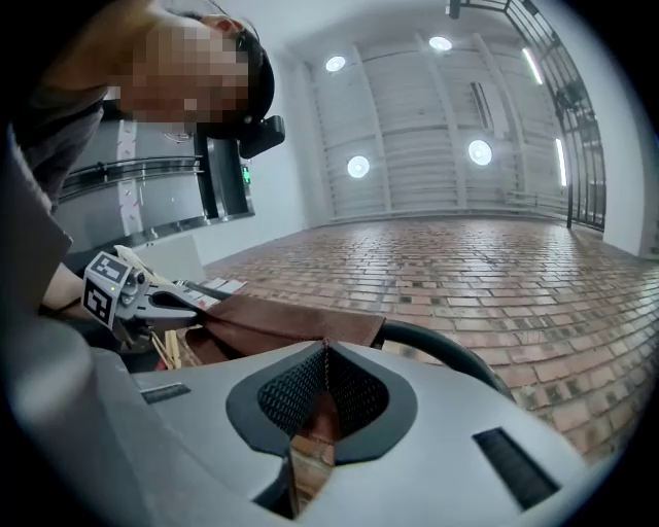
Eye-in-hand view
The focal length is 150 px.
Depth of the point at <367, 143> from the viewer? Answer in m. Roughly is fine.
Its depth is about 3.59 meters.

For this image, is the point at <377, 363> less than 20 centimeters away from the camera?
Yep.

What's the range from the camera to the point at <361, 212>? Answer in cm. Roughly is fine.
About 433 centimeters from the camera.

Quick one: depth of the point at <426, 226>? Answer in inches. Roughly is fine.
The point at <426, 226> sits about 75 inches away.

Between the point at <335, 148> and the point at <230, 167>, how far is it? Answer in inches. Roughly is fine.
Best guess: 121 inches.

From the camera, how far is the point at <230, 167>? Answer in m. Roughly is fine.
Maybe 2.19 meters.

